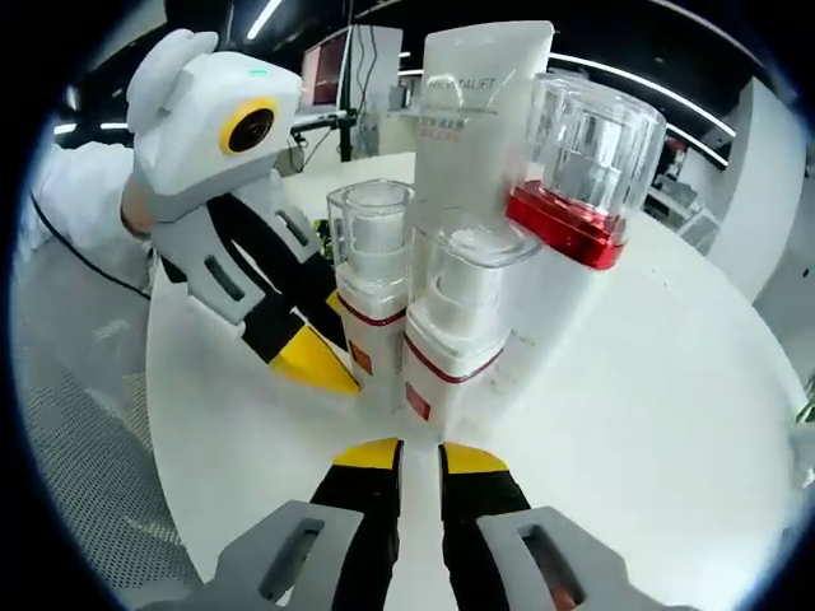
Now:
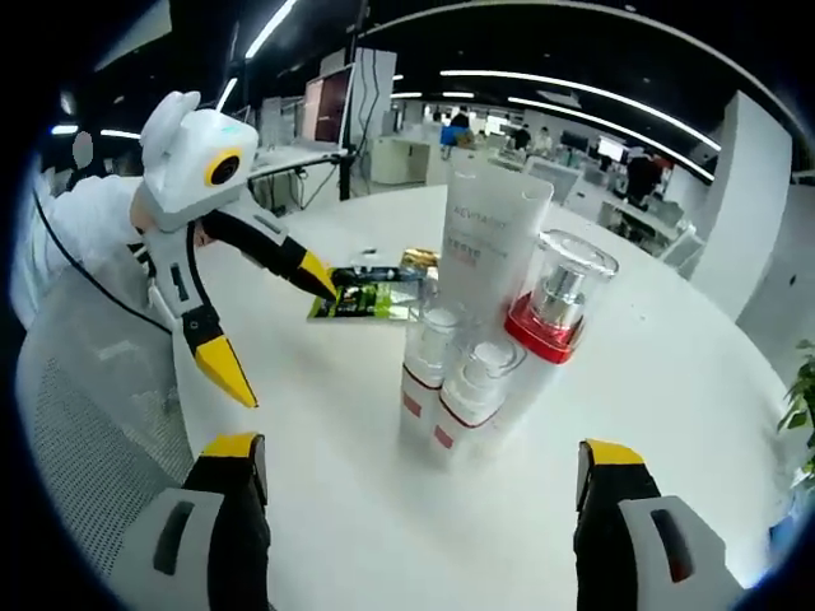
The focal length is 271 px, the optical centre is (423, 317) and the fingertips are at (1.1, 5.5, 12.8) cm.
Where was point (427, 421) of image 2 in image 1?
[386, 382]
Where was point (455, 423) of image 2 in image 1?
[431, 375]
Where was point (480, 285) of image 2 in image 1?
[468, 170]
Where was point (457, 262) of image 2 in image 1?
[435, 144]
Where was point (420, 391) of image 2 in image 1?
[367, 332]
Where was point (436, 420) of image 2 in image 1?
[403, 375]
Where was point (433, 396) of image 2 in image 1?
[391, 335]
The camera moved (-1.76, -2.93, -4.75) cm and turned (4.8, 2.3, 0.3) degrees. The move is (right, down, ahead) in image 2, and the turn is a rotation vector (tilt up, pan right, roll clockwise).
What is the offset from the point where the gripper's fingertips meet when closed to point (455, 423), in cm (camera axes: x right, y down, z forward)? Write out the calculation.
Match in image 1: (431, 375)
Lens distortion: small
Without the rotation = (431, 375) rotated by (-4.8, -2.3, -0.3) degrees = (421, 399)
Shift in x = 421 - 455 = -34 px
Pixels from centre = 421 - 423 = -2 px
Depth = (focal length * move right - pixels from centre * move ahead) / shift = (271 * (-1.76) - (-2) * (-4.75)) / (-34) = (-476.96 - 9.5) / (-34) = -486.46 / (-34) = 14.3 cm
Right of the camera ~ 1.8 cm
Down from the camera ~ 5.9 cm
From the fingertips = (right, down, depth) - fingertips = (1.8, 5.9, 14.3) - (1.1, 5.5, 12.8) = (0.7, 0.4, 1.5) cm
If I closed now, would that point be between the fingertips? no
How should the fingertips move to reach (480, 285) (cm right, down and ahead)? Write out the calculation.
Match in image 1: (468, 170)
Lens distortion: too large to triangulate
Depth by eye ~ 13.4 cm
Right of the camera = (x - centre x) * depth / focal length = (480 - 423) * 13.4 / 271 = 2.8 cm
Down from the camera = (y - centre y) * depth / focal length = (285 - 317) * 13.4 / 271 = -1.6 cm
From the fingertips = (right, down, depth) - fingertips = (2.8, -1.6, 13.4) - (1.1, 5.5, 12.8) = (1.7, -7.1, 0.6) cm
If I closed now, would that point be between the fingertips? no
